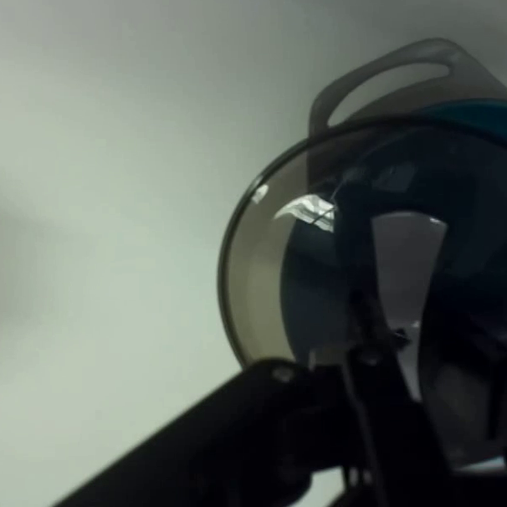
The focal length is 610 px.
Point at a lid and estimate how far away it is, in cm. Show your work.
Location: (407, 238)
Edges: (417, 352), (418, 117)
Apparent size = sqrt((418 - 417)**2 + (352 - 117)**2) = 235 px
True size ~ 6.3 cm
Depth = focal length * true size / apparent size = 610 * 6.3 / 235 = 16.4 cm
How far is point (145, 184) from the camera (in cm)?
26.9
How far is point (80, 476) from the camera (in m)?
0.31
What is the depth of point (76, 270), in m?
0.28
